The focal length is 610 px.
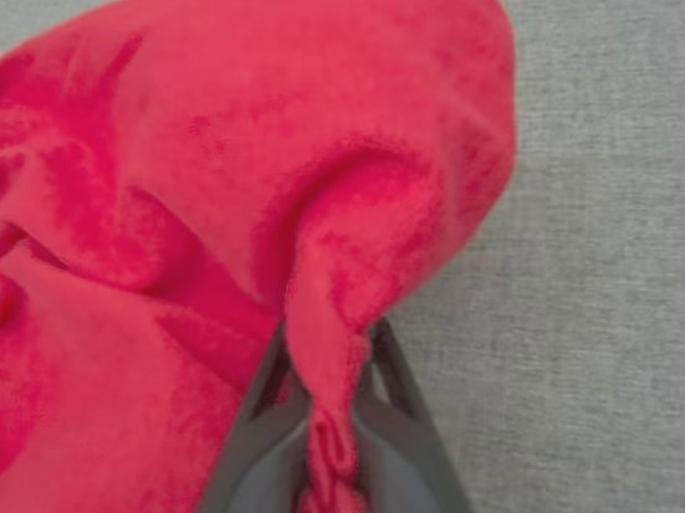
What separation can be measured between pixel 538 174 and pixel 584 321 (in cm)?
4.3

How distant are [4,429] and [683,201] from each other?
167mm

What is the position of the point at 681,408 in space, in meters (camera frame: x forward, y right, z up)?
(0.136, 0.074, -0.033)

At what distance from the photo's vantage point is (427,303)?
0.16 metres

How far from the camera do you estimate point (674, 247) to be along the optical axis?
0.15 m

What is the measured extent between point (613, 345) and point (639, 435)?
0.02m

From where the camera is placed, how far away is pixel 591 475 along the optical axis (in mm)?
135

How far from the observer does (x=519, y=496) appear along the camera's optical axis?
0.14 metres

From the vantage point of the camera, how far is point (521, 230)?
163 mm

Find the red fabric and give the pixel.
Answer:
[108, 242]

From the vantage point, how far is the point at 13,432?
12.6 cm

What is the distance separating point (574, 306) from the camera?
15.1cm

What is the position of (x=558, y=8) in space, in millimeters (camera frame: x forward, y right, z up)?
(195, 66, 76)

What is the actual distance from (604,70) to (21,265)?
0.531 ft

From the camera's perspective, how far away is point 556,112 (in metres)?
0.18
